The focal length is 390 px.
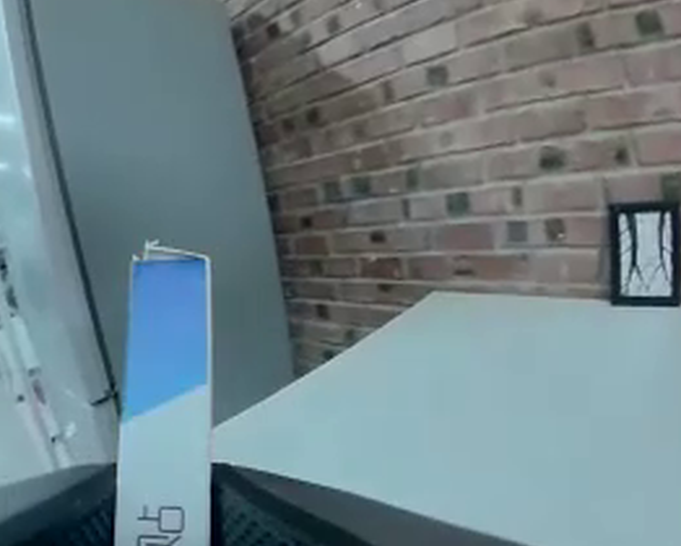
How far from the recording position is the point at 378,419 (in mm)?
439

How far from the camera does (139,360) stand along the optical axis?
8.8cm

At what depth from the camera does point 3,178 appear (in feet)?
1.933

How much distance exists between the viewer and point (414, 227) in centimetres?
84.4

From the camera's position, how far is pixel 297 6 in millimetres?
826

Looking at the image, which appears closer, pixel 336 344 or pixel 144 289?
pixel 144 289

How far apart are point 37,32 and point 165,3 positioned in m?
0.318

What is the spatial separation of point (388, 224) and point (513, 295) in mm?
282

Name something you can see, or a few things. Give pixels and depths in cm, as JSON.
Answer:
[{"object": "box", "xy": [167, 383], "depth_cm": 9.0}]

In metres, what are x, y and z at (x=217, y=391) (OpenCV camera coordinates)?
(-0.262, 0.269, 0.830)

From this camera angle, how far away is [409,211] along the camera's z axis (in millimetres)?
843

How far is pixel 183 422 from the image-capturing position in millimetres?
89

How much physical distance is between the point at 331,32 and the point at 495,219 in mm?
507

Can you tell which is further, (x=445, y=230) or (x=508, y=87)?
(x=445, y=230)

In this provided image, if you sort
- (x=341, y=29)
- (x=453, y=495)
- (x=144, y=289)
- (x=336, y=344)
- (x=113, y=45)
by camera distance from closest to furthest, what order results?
(x=144, y=289)
(x=453, y=495)
(x=113, y=45)
(x=341, y=29)
(x=336, y=344)

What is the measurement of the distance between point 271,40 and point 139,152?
1.541 feet

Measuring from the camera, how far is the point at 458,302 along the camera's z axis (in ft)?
2.531

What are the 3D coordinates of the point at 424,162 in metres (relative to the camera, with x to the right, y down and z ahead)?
(0.169, -0.211, 0.795)
